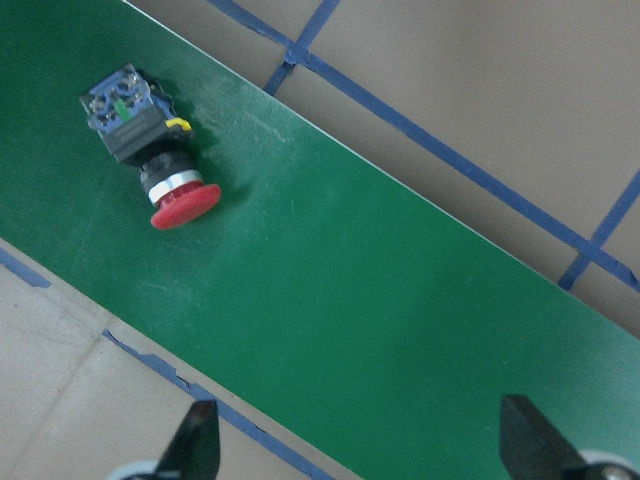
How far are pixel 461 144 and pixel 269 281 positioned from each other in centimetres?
16.4

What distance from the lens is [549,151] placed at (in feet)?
1.039

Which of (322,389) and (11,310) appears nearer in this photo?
(322,389)

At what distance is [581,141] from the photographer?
1.035 ft

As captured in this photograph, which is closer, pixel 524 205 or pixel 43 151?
pixel 43 151

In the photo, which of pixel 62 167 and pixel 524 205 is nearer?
pixel 62 167

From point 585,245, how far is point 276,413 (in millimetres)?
234

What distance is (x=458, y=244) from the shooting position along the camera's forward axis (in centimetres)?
25.6

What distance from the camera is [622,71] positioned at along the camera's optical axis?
311 mm

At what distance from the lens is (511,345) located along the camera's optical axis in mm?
257

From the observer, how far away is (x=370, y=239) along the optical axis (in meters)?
0.259

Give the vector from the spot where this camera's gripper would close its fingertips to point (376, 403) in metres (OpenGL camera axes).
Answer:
(0.019, -0.034, -0.101)

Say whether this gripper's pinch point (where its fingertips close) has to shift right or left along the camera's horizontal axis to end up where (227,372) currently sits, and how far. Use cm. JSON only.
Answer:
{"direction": "left", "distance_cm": 6.5}

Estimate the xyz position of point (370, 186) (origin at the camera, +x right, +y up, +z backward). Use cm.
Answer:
(2.7, 3.0, -25.6)

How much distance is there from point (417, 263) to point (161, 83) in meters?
0.173

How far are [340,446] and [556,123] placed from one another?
25.2 cm

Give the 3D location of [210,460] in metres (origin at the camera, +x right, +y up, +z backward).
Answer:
(-0.032, -0.064, -0.135)

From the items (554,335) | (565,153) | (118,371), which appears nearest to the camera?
(554,335)

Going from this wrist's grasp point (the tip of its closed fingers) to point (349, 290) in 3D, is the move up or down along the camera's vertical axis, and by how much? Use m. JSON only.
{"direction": "up", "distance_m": 0.029}

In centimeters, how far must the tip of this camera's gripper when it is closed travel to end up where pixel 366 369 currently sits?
10.3

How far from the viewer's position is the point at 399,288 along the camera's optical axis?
0.850 ft

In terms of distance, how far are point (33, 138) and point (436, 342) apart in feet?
0.829

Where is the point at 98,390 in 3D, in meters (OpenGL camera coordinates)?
(-0.164, -0.111, -0.341)

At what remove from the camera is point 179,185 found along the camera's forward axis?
23.8 cm

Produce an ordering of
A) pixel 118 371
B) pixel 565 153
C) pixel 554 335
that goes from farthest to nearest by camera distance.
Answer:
pixel 118 371, pixel 565 153, pixel 554 335

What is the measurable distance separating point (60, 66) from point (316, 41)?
0.525 feet

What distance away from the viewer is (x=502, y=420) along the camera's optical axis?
0.143m
